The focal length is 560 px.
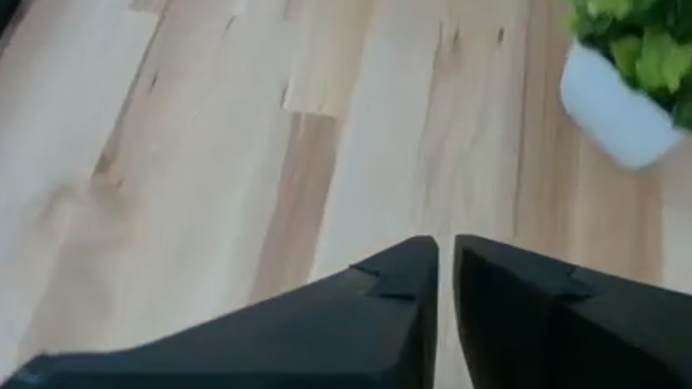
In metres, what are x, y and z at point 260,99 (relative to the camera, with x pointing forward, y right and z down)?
(0.329, -0.049, -0.056)

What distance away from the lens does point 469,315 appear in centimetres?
8.5

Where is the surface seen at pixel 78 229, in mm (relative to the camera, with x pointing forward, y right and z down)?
(309, -140, 18)

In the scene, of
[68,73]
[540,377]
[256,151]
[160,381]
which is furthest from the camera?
[68,73]

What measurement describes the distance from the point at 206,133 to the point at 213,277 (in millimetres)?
83

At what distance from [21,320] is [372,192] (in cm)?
18.6

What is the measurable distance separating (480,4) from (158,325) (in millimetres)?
260

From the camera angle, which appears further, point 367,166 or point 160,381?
point 367,166

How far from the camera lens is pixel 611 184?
28.9 centimetres

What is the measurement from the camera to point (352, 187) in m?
0.303

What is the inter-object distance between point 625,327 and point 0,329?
1.032ft

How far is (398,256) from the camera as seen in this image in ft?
0.304

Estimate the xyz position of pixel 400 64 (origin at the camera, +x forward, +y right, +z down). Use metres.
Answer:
(0.330, 0.033, -0.078)

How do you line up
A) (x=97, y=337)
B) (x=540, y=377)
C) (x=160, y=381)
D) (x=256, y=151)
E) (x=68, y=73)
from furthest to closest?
(x=68, y=73), (x=256, y=151), (x=97, y=337), (x=540, y=377), (x=160, y=381)

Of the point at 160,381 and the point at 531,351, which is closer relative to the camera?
the point at 160,381

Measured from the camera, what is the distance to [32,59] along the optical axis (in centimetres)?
35.4

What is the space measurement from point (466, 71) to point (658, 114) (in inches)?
4.82

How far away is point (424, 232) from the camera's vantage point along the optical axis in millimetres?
290

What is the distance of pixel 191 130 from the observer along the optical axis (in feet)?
1.068

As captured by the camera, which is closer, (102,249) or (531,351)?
(531,351)

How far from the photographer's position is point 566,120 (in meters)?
0.306

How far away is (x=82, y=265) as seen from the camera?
301 millimetres

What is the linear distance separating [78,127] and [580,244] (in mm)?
285
